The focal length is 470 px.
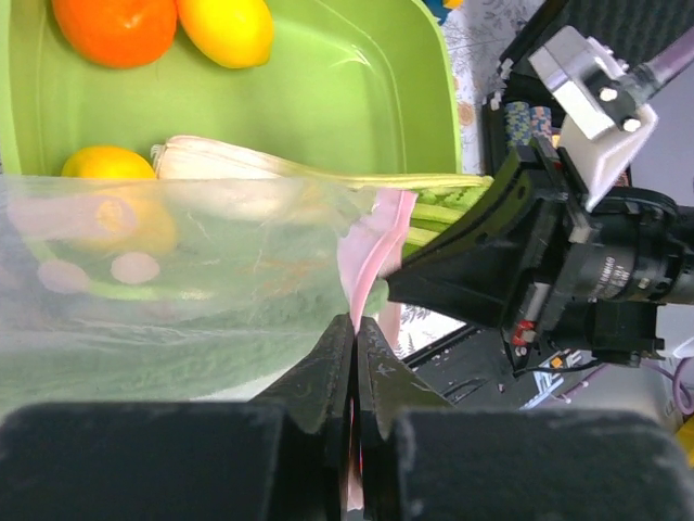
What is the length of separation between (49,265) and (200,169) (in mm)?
121

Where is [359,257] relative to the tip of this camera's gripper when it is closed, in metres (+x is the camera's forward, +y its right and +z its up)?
(0.018, 0.002, 0.021)

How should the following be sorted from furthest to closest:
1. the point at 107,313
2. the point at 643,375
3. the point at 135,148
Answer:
the point at 643,375, the point at 135,148, the point at 107,313

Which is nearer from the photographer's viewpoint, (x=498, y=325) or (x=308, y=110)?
(x=498, y=325)

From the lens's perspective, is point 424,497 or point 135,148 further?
point 135,148

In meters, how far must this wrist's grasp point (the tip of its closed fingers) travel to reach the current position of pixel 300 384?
0.06

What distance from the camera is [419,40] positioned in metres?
0.46

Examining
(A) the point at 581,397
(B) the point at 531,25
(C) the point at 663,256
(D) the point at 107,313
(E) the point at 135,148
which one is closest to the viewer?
(C) the point at 663,256

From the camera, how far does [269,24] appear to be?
391mm

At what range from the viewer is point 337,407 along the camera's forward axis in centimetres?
7.7

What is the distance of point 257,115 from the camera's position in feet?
1.40

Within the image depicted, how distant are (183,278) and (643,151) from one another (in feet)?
2.49

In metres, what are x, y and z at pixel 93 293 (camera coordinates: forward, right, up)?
(0.334, -0.179, -0.023)

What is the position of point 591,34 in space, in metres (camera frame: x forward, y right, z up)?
(0.547, 0.293, 0.271)

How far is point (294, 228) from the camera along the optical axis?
1.189ft

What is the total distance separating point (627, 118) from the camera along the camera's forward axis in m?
0.20

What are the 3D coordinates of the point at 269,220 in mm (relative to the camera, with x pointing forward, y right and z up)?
(365, -60, 31)

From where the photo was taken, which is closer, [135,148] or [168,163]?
[168,163]

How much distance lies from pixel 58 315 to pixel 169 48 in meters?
0.23

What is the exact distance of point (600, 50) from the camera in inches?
7.79

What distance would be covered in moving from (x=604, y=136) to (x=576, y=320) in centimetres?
42.0

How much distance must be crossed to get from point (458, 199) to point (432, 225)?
38mm

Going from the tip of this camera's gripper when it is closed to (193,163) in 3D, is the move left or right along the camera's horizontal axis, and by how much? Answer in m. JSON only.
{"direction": "left", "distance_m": 0.116}

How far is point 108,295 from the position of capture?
0.34 m

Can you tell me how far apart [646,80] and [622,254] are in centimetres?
8.9

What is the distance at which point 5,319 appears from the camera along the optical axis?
318 millimetres

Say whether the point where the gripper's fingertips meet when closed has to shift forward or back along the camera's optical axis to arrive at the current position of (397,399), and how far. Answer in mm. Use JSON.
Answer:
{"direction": "back", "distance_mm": 69}
